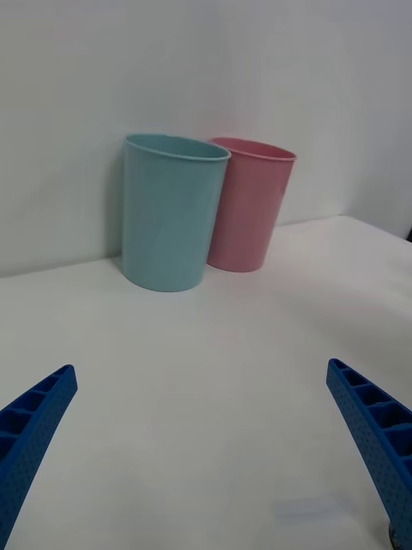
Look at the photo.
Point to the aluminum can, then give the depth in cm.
Not in this picture
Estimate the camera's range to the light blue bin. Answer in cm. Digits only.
50.1
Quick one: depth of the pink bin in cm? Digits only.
60.1
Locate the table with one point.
(223, 377)
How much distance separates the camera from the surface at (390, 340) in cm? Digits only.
55.1
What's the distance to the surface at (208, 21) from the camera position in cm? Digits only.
53.7
